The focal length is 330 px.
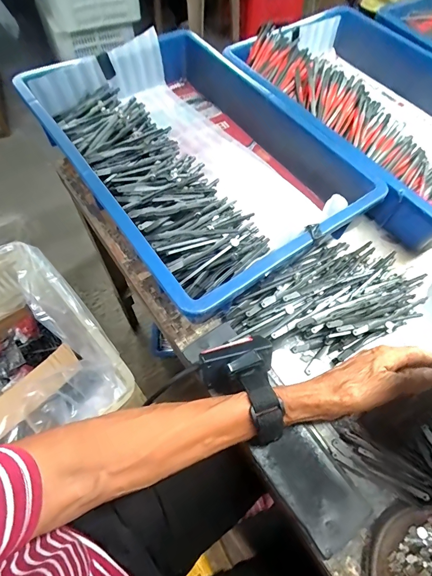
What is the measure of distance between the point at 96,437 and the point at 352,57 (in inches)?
31.03

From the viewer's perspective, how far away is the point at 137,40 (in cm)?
49.0

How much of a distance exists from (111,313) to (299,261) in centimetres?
75.9

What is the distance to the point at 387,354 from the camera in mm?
299

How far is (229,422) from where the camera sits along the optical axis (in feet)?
0.87

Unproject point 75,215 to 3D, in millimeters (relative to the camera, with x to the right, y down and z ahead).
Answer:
(-439, -228, 1042)

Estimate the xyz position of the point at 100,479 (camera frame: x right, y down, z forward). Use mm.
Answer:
(-82, 136, 236)

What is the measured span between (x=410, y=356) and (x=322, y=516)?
0.527ft

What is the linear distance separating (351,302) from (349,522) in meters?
0.20

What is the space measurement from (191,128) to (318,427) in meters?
0.46

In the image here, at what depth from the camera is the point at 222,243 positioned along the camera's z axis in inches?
13.55

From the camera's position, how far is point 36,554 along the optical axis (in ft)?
0.83

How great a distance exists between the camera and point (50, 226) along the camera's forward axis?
3.685ft

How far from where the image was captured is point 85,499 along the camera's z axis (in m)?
0.23

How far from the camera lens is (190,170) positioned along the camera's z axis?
16.00 inches

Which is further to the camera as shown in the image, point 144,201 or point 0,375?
point 0,375

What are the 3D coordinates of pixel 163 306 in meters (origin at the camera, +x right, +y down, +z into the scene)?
(-0.059, 0.021, 0.379)

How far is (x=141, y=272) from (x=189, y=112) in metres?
0.31

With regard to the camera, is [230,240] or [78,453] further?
[230,240]

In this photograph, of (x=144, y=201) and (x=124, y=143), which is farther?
(x=124, y=143)

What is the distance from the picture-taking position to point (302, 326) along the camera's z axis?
34.5 centimetres

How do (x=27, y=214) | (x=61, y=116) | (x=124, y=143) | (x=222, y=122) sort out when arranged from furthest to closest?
1. (x=27, y=214)
2. (x=222, y=122)
3. (x=61, y=116)
4. (x=124, y=143)

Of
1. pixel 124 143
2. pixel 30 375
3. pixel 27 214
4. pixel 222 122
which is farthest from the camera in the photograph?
pixel 27 214
